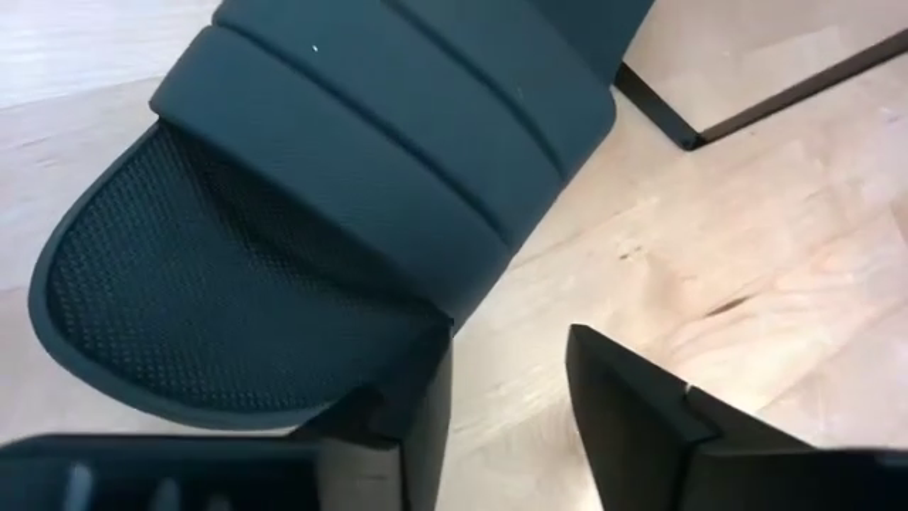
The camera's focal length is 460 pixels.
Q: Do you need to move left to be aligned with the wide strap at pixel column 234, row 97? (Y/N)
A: Y.
